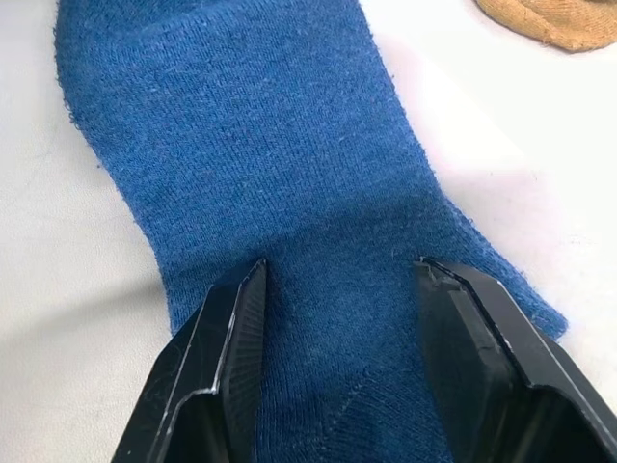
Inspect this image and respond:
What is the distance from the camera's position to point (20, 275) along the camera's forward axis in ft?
0.33

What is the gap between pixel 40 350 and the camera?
3.71 inches

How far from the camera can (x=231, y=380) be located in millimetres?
63

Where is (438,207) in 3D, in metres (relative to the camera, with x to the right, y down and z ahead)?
(0.037, -0.006, 0.104)

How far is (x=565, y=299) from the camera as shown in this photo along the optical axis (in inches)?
4.05

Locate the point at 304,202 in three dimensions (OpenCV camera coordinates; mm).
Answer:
(0, -8, 101)

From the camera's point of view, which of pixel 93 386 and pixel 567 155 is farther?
pixel 567 155

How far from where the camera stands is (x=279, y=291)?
98 millimetres

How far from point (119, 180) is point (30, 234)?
0.03 meters

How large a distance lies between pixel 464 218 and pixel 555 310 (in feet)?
0.11

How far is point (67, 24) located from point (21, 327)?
0.09 m

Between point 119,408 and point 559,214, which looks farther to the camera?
point 559,214

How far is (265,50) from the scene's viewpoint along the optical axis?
106 mm

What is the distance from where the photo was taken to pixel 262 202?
0.10 m

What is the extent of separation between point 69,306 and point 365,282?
7.7 centimetres

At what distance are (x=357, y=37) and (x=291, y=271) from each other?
0.07 m

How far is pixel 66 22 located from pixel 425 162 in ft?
0.37

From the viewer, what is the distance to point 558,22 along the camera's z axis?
0.15m

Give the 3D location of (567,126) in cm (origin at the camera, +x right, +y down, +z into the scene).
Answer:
(9.2, -3.7, 13.2)

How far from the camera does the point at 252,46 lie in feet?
0.34
